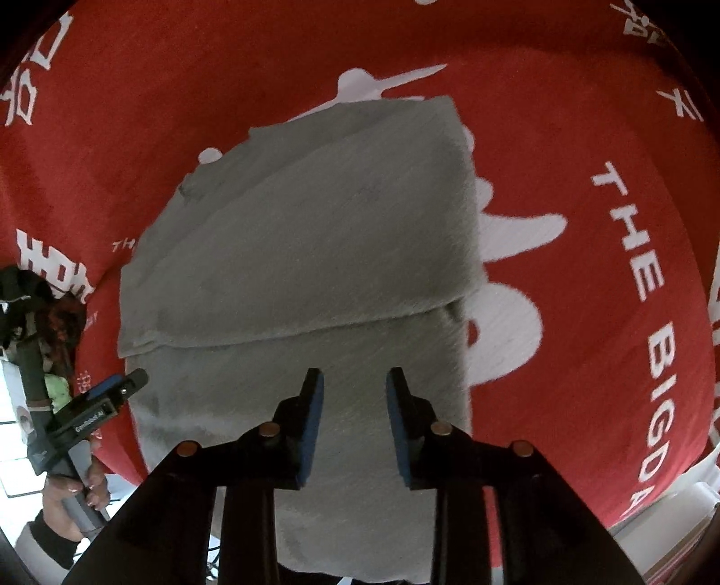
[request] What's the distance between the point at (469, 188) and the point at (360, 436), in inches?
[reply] 6.6
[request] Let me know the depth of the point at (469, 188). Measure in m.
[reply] 0.146
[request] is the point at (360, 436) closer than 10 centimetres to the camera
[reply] No
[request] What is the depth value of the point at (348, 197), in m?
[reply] 0.178
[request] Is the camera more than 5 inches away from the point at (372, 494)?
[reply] Yes
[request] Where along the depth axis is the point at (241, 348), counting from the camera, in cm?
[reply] 21.0
